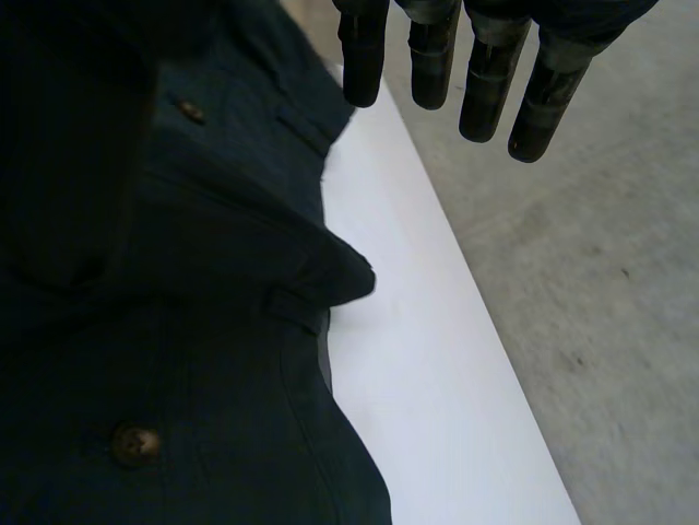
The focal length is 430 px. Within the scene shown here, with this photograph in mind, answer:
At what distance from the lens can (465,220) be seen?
2.042ft

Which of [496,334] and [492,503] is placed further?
[496,334]

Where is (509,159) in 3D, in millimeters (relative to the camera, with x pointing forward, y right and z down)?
(593, 226, -138)

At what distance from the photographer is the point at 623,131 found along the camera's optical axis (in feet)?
1.681

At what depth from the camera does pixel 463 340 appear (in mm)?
465

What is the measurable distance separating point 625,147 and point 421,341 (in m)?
0.360

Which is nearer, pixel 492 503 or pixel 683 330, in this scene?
pixel 492 503

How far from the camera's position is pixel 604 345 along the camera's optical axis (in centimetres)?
50.1

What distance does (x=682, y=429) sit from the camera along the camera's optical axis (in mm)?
450

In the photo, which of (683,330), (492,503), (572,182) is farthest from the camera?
(572,182)

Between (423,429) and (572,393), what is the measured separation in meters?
0.290

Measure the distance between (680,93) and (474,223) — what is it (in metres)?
0.273

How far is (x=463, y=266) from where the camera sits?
1.938 feet

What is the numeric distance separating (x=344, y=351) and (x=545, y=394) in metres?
0.362

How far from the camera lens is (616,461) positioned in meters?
0.481

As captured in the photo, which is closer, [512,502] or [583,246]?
[512,502]

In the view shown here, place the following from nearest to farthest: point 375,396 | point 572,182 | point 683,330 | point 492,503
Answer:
point 375,396
point 492,503
point 683,330
point 572,182

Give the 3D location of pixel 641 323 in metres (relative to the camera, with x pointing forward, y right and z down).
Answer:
(0.481, 0.334, 0.072)

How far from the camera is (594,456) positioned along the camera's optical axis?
494 mm

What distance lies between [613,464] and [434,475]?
0.308 metres

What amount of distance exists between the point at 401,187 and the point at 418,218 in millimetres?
44

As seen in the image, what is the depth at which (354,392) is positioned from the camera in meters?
0.281

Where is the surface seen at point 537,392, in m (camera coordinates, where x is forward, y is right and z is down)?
(0.539, 0.242, 0.167)
